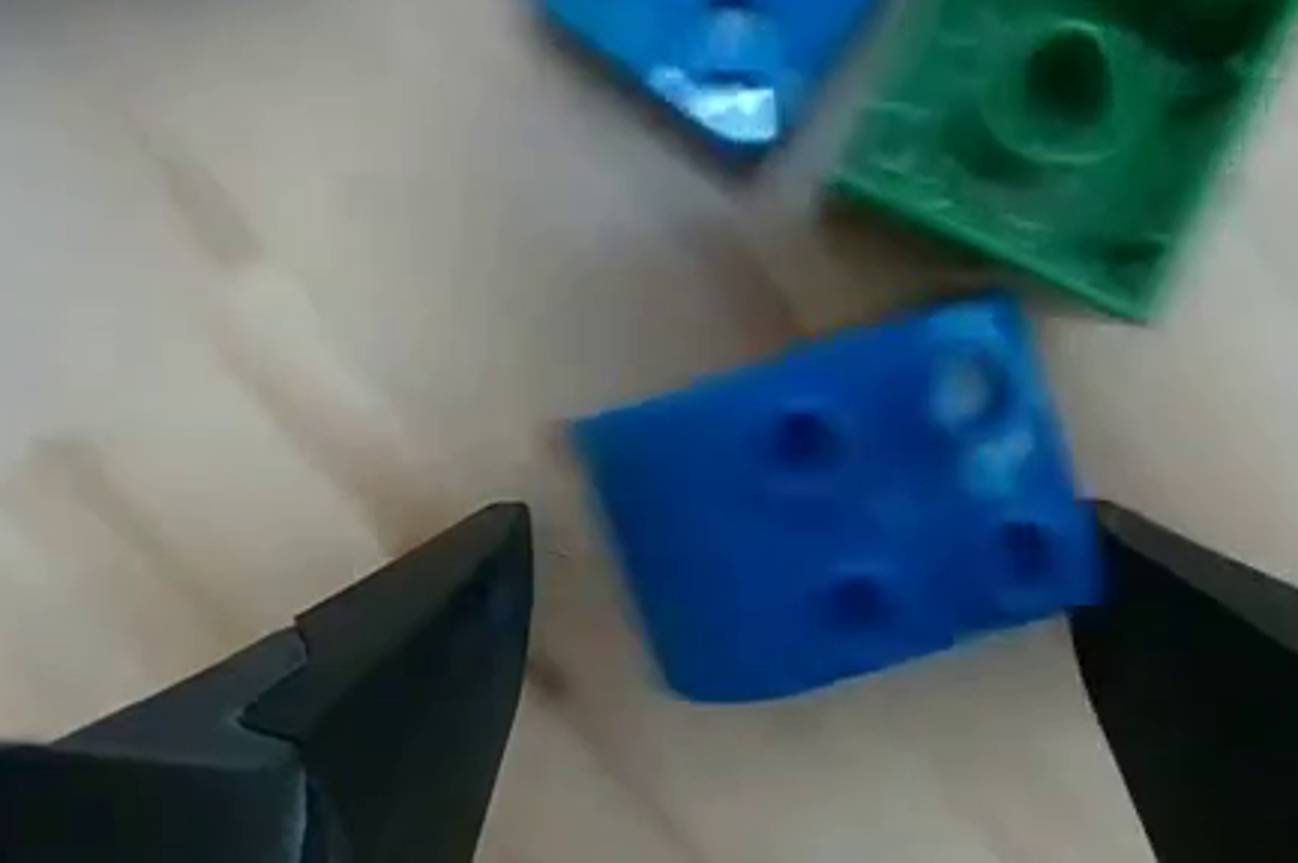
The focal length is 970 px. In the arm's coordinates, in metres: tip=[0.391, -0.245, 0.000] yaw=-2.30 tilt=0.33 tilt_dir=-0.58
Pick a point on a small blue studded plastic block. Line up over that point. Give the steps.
Small blue studded plastic block: pixel (846, 534)
Where the gripper would land: (797, 546)
Gap right in the image ≈ 0.004 m
Gap up in the image ≈ 0.006 m
Image right, in the arm's axes = (cos(yaw), sin(yaw)) = (cos(-2.30), sin(-2.30)) = (-0.666, -0.746)
Image up, in the arm's axes = (-sin(yaw), cos(yaw)) = (0.746, -0.666)
Move = gap right × image right + gap up × image up = 0.004 × (-0.666, -0.746) + 0.006 × (0.746, -0.666) = (0.002, -0.007) m
New position = tip + move = (0.391, -0.245) + (0.002, -0.007) = (0.393, -0.252) m
Distance to move = √(0.002² + (-0.007)²) = 0.007 m
Lined up before the move (within 0.02 m)? 0.007 < 0.02, so yes
